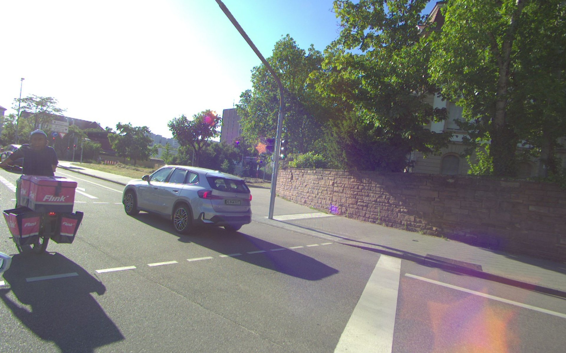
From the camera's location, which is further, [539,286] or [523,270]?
[523,270]

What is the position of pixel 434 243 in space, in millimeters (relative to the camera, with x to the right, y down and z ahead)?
(5061, 1929, 9818)

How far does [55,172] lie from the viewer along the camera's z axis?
4781mm

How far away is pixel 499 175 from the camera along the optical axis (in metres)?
10.5

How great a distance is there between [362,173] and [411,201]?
2742 mm

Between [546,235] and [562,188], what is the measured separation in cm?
146

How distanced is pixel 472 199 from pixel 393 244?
384 centimetres

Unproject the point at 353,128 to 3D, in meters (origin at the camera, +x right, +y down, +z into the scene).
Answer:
(3.08, -2.35, 12.83)

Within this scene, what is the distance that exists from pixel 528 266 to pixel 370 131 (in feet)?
21.9

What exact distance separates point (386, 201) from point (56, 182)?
11.8m

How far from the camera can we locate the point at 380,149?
12018mm

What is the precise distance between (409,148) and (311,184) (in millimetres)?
6070

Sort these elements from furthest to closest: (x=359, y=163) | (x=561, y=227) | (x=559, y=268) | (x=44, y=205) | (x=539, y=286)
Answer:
(x=359, y=163)
(x=561, y=227)
(x=559, y=268)
(x=539, y=286)
(x=44, y=205)

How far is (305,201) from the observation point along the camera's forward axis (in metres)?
18.1

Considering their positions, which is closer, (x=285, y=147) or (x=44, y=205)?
(x=44, y=205)

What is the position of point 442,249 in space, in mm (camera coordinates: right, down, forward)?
(4888, 1927, 8991)

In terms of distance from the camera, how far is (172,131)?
161 feet

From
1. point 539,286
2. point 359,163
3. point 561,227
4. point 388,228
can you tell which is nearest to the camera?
point 539,286

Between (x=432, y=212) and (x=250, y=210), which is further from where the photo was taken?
(x=432, y=212)

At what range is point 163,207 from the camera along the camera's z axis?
24.6ft

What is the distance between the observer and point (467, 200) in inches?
415

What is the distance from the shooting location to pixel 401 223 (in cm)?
1230

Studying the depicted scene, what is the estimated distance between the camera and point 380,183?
13189 millimetres
